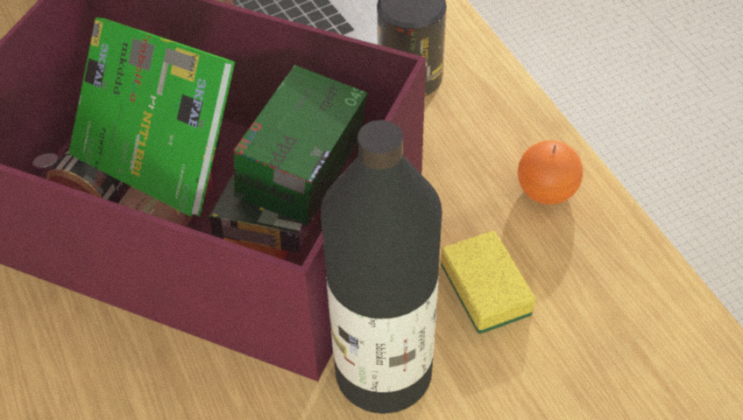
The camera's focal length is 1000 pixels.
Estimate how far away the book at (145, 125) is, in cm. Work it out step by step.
Actual size ~ 13.5 cm
Endpoints: (132, 185), (165, 39)
Size in the image = sqrt((165 - 132)**2 + (185 - 39)**2) = 150 px
Depth = focal length * actual size / size in the image = 1000 * 13.5 / 150 = 90.0 cm
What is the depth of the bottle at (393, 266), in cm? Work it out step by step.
Actual size ~ 8.3 cm
Endpoints: (326, 266), (438, 266)
Size in the image = 438 - 326 = 112 px
Depth = focal length * actual size / size in the image = 1000 * 8.3 / 112 = 74.1 cm
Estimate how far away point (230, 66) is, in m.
0.835
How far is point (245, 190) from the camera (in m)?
0.899
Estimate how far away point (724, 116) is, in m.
1.919
